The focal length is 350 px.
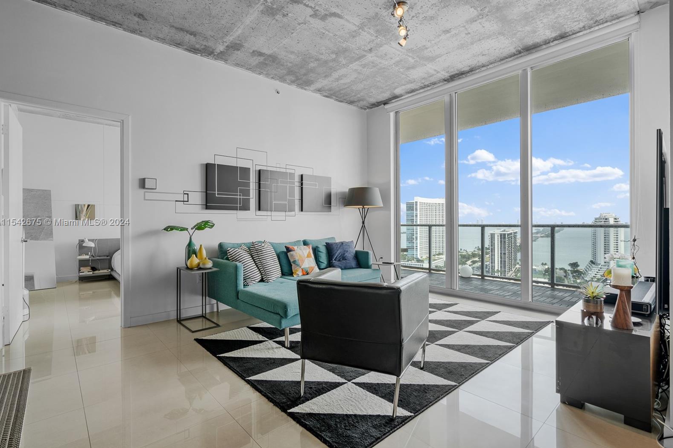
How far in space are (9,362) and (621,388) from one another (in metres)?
4.20

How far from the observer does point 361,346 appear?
2.00 meters

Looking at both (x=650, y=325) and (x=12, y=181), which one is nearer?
(x=650, y=325)

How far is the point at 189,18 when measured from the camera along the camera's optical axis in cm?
336

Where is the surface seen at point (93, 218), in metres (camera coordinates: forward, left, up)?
(6.51, 4.60, 0.11)

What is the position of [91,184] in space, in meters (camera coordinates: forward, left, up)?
(6.49, 4.64, 0.76)

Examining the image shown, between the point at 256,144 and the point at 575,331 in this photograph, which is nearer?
the point at 575,331

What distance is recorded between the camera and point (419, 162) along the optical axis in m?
5.61

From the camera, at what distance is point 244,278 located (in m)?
3.64

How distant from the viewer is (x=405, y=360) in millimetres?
2001

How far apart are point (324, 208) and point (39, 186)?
498 centimetres

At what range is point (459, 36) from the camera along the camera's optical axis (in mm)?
3772

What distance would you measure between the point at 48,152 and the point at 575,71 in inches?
319

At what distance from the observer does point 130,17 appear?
3.34 meters

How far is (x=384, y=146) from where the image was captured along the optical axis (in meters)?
5.97

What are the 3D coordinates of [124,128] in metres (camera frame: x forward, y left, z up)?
(3.59, 2.21, 1.00)

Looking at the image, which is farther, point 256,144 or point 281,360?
point 256,144

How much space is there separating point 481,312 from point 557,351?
2.03 m

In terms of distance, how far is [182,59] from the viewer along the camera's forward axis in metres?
4.00

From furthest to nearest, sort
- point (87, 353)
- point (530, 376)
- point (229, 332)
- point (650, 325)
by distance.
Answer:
point (229, 332) → point (87, 353) → point (530, 376) → point (650, 325)

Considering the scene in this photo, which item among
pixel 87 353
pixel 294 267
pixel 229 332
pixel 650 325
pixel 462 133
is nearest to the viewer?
pixel 650 325

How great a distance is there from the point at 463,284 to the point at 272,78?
4.00 m

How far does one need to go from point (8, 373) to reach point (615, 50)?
248 inches
